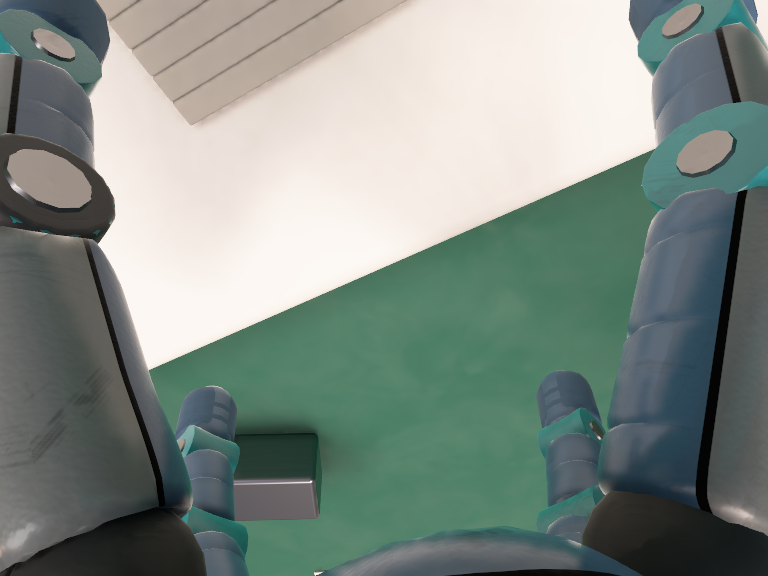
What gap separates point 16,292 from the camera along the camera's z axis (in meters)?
0.051

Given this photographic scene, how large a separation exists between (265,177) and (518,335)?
157 mm

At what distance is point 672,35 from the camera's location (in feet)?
0.248

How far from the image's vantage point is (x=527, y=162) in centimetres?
17.2

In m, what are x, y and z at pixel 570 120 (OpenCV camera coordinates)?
(0.056, -0.051, 0.163)

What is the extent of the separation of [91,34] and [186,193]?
93 millimetres

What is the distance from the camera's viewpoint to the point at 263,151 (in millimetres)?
166

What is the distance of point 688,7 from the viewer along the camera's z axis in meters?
0.076

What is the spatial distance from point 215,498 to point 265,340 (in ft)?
0.489

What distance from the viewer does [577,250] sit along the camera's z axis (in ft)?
0.783

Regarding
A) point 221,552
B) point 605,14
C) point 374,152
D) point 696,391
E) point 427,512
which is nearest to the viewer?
point 696,391

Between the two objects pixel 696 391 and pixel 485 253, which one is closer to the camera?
pixel 696 391

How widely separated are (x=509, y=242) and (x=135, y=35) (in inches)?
6.24

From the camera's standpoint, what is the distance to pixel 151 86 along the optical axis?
0.501ft

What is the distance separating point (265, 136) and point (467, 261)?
0.366 ft

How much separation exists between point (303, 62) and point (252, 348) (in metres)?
0.159

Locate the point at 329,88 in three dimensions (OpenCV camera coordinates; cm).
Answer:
(-1.6, -5.7, 15.5)

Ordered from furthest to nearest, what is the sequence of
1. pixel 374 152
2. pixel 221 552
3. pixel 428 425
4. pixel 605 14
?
pixel 428 425, pixel 374 152, pixel 605 14, pixel 221 552

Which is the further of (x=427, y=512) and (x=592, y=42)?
(x=427, y=512)

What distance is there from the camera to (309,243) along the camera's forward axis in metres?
0.189

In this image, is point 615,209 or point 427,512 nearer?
point 615,209

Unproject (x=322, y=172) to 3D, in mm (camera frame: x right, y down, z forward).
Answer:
(-20, -37, 172)

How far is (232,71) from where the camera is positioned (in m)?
0.148
